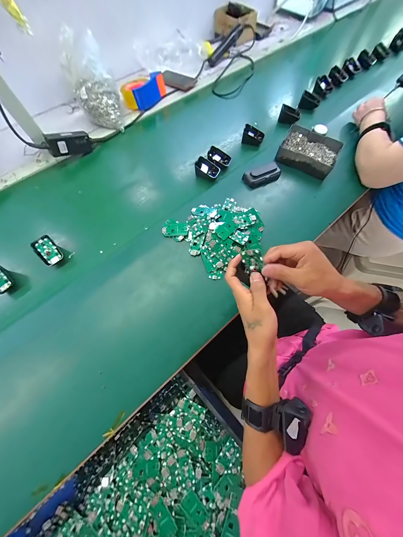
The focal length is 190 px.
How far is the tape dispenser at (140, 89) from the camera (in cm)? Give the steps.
Edges: (124, 100), (165, 85)
Real size: about 15.8 cm
Apparent size = sqrt((165 - 124)^2 + (100 - 85)^2) = 44 px
Distance = focal length * real size / apparent size = 190 * 15.8 / 44 = 68.2 cm
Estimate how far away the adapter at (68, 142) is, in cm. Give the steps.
Edges: (46, 146), (92, 142)
Real size: about 13.5 cm
Apparent size = sqrt((92 - 46)^2 + (146 - 142)^2) = 46 px
Distance = focal length * real size / apparent size = 190 * 13.5 / 46 = 55.8 cm
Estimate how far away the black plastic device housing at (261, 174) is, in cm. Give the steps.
Edges: (244, 183), (280, 169)
Real size: about 11.0 cm
Apparent size = sqrt((280 - 244)^2 + (183 - 169)^2) = 39 px
Distance = focal length * real size / apparent size = 190 * 11.0 / 39 = 53.6 cm
